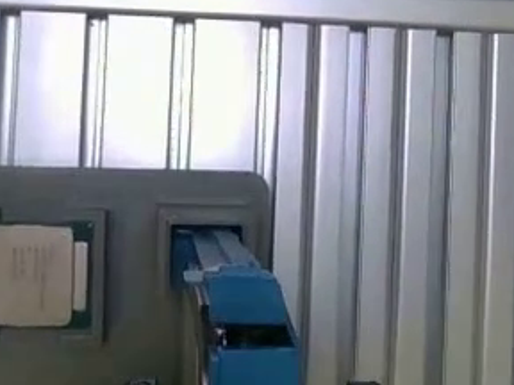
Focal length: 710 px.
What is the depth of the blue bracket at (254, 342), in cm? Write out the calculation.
Physical span ≈ 2.0 cm
Endpoints: (208, 352), (295, 335)
Apparent span = sqrt((295 - 208)^2 + (352 - 335)^2) = 89 px
Distance from the camera = focal length * physical span / apparent span = 710 * 2.0 / 89 = 16.0 cm
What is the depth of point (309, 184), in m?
0.319
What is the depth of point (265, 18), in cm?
32.2
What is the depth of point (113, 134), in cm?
31.7
